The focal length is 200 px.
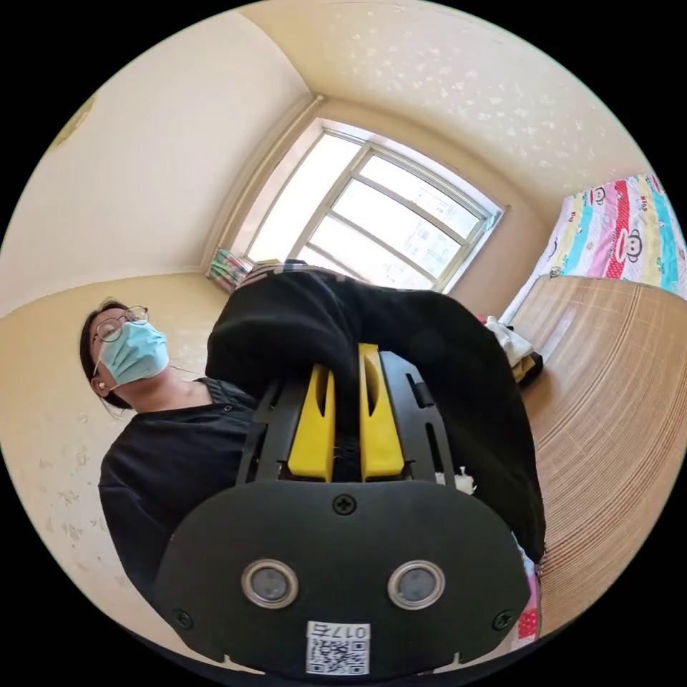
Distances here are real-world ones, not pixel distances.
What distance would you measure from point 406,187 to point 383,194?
22.1 centimetres

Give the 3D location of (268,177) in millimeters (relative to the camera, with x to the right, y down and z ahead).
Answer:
(-705, -1661, 1415)

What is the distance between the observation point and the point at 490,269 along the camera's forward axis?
1.200m

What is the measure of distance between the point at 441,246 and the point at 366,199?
805 mm

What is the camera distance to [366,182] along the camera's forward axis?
1455 millimetres

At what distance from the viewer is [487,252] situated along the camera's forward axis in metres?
1.170

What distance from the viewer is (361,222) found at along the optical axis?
1590mm

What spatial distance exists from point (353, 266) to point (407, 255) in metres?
0.498

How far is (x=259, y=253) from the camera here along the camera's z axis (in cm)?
196.0

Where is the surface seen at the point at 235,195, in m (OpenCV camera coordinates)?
(-1.086, -1.571, 1.503)

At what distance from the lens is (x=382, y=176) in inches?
55.53

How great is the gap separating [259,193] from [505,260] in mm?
2263

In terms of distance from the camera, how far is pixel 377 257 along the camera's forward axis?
5.392 feet

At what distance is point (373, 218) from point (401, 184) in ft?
1.460

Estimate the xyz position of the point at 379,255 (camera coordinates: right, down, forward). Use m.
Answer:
(0.338, -0.833, 1.629)

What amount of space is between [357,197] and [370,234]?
0.404m

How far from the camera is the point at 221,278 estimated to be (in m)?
1.783

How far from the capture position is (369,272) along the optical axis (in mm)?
1699
